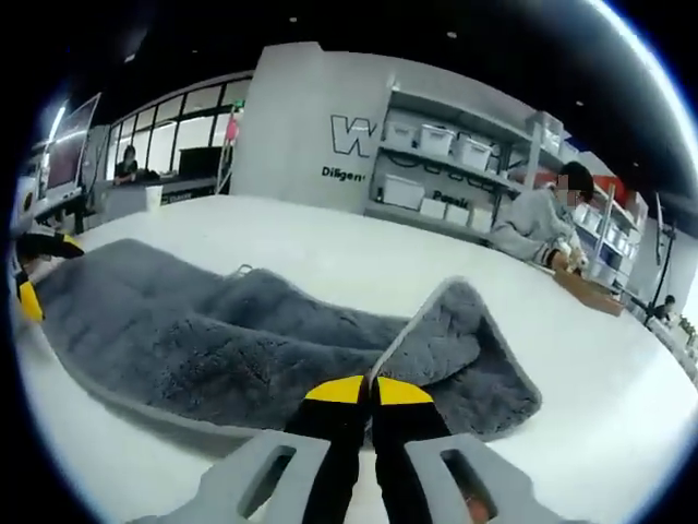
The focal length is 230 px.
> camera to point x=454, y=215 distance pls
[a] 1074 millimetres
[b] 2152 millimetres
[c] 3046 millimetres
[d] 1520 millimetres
b
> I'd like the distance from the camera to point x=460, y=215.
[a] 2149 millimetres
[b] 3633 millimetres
a
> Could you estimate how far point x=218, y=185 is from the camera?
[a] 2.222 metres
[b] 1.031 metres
a
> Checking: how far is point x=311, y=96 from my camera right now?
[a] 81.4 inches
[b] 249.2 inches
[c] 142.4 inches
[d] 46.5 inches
a
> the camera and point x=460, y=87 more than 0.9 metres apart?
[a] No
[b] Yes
b
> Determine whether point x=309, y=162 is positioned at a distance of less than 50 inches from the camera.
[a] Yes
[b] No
b
